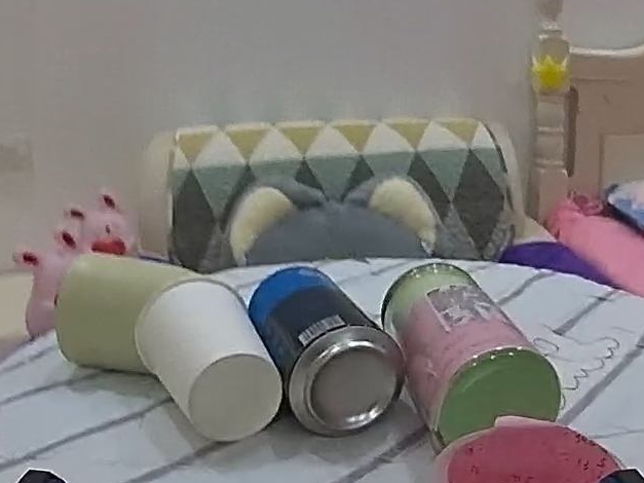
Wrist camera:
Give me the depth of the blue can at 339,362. 31.6cm
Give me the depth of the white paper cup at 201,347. 31.8cm
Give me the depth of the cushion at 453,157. 120.1cm
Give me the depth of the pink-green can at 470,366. 27.7cm
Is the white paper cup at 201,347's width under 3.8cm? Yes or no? no
